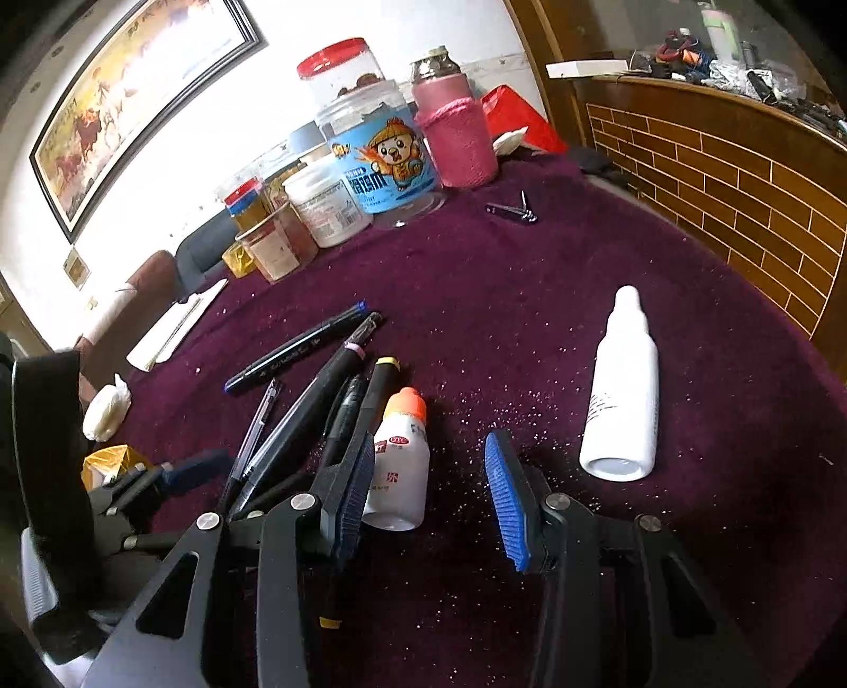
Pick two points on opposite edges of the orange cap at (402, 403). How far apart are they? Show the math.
Actual size ≈ 1.8 cm
Endpoints: (387, 401), (425, 407)
Size in the image = √((425 − 387)² + (407 − 401)²) = 38 px
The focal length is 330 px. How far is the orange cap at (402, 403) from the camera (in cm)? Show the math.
Depth = focal length × actual size ÷ size in the image = 330 × 1.8 ÷ 38 = 15.6 cm
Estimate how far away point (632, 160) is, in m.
0.705
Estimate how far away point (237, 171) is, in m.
1.279
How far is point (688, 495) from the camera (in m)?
0.088
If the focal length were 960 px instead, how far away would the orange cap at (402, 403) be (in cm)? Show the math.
Depth = focal length × actual size ÷ size in the image = 960 × 1.8 ÷ 38 = 45.5 cm
